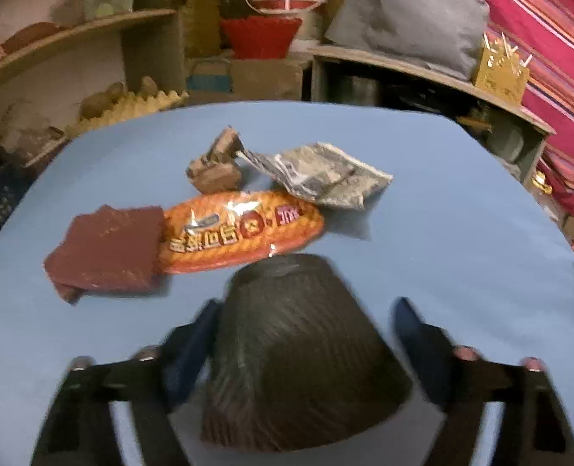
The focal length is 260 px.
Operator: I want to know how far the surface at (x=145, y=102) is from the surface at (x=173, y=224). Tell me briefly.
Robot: That's roughly 63.9 cm.
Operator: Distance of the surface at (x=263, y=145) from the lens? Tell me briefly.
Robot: It's about 28.3 cm away.
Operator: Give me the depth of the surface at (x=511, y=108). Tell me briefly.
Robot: 46.0 cm, roughly.
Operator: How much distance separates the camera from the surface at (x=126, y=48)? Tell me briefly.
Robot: It's about 57.5 cm away.
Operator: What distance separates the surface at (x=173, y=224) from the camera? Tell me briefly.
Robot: That's 18.9 cm.
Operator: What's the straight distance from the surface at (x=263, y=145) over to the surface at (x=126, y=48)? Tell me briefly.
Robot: Roughly 76.5 cm.
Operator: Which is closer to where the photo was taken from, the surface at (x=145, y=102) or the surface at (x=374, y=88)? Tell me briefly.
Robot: The surface at (x=145, y=102).
